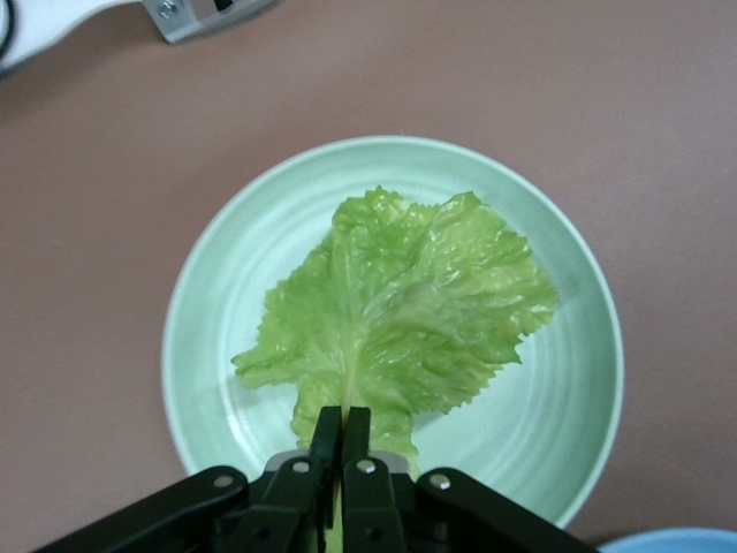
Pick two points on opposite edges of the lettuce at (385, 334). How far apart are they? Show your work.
Actual size ≈ 12.8 cm
Edges: (297, 439), (491, 209)
Apparent size = √((491 - 297)² + (439 - 209)²) = 301 px
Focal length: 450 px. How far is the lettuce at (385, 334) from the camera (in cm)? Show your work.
Distance = focal length × actual size / apparent size = 450 × 12.8 / 301 = 19.1 cm
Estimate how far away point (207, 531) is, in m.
0.103
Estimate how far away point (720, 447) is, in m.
0.206
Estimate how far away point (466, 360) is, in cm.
18.2
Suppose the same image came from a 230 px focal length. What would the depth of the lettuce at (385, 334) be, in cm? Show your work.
Distance = focal length × actual size / apparent size = 230 × 12.8 / 301 = 9.8 cm
